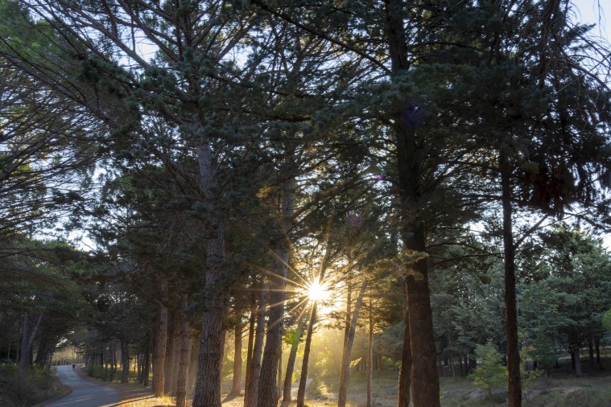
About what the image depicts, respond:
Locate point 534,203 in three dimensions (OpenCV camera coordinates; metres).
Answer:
(4.10, 0.00, 8.68)

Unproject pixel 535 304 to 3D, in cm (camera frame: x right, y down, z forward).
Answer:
(1759, 770, 3661)

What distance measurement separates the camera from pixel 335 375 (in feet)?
202

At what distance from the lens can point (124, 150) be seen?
32.3 feet

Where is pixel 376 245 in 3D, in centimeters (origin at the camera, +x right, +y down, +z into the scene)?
(96, 57, 666)

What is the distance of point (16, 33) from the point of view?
11.9 meters

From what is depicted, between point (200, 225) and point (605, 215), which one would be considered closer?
point (605, 215)

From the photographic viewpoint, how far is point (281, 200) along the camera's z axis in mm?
14843

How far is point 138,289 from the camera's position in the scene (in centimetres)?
2025

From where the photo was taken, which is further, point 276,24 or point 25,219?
point 25,219

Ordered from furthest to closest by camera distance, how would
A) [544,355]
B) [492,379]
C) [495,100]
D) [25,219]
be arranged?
[544,355], [492,379], [25,219], [495,100]

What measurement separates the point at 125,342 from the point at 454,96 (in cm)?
4532

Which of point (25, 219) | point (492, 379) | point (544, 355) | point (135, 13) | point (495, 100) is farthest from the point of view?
point (544, 355)

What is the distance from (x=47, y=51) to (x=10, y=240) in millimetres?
9233

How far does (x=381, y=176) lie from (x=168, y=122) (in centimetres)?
499

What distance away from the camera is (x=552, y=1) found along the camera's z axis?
4.80 meters

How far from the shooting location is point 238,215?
7.96 meters

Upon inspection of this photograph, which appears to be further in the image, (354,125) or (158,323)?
(158,323)

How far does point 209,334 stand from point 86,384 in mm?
43023

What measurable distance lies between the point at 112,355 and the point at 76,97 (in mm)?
57934

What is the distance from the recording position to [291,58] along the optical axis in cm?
866

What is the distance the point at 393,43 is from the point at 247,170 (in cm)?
317

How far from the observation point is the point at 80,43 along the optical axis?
1193 centimetres
